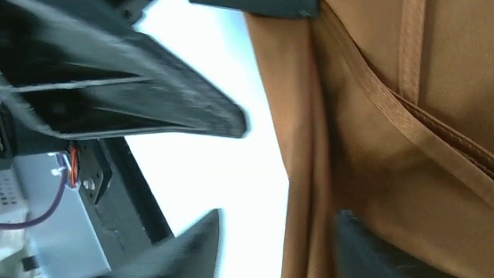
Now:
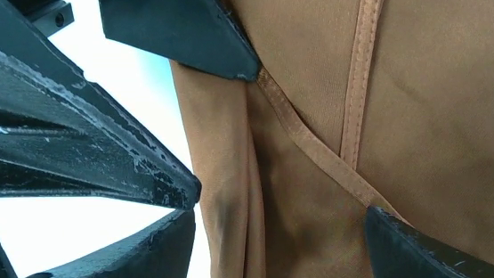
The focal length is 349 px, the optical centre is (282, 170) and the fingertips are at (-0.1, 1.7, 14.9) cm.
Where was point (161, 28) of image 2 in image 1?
out of view
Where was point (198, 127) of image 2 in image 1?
[268, 72]
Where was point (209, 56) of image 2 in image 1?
[270, 1]
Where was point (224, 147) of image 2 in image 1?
[290, 83]
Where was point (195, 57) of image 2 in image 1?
[261, 4]
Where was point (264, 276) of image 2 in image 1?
[328, 202]
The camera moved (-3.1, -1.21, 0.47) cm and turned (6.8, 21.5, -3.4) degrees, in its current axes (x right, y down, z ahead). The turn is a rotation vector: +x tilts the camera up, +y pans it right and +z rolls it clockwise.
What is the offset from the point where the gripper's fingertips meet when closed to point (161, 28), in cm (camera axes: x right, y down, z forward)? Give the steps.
Same point in image 1: out of view, so can't triangulate
Depth by eye ≈ 16.9 cm
Right of the camera = (x - centre x) × depth / focal length = (161 - 282) × 16.9 / 349 = -5.9 cm
Down from the camera = (y - centre y) × depth / focal length = (28 - 170) × 16.9 / 349 = -6.9 cm
Offset = (right, down, depth) - fingertips = (-5.9, -6.9, 16.9) - (-0.1, 1.7, 14.9) = (-5.8, -8.6, 2.0) cm
Between the fingers? no
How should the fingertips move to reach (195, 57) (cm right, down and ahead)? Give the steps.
Same point in image 1: (261, 4)
Lens distortion: small
With the camera's turn undone = (261, 4) rotated by (-6.8, -21.5, 3.4) degrees = (134, 35)
Shift in x = 134 - 195 = -61 px
Pixels from centre = 134 - 282 = -148 px
Depth = (focal length × move right - pixels from centre × move ahead) / shift = (349 × (-3.1) - (-148) × 0.47) / (-61) = (-1081.9 - (-69.56)) / (-61) = -1012.34 / (-61) = 16.6 cm
Right of the camera = (x - centre x) × depth / focal length = (195 - 282) × 16.6 / 349 = -4.1 cm
Down from the camera = (y - centre y) × depth / focal length = (57 - 170) × 16.6 / 349 = -5.4 cm
Offset = (right, down, depth) - fingertips = (-4.1, -5.4, 16.6) - (-0.1, 1.7, 14.9) = (-4.0, -7.1, 1.7) cm
Between the fingers? no
